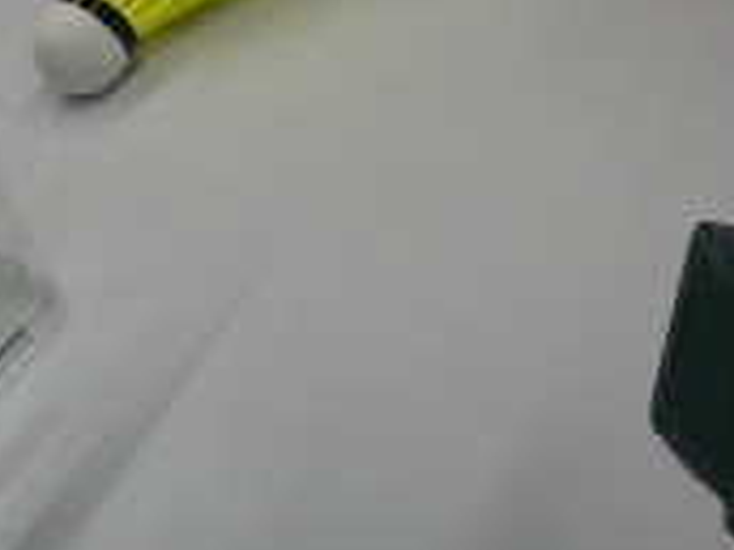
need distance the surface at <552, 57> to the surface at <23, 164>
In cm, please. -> approximately 14.1 cm
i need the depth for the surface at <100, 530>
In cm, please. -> approximately 16.4 cm
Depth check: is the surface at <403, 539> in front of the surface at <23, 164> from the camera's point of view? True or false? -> true
